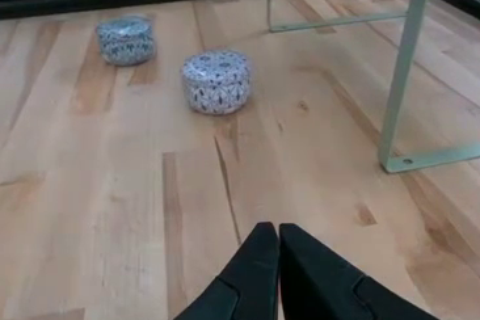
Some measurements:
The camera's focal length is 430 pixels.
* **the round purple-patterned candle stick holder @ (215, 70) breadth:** 5.8 cm
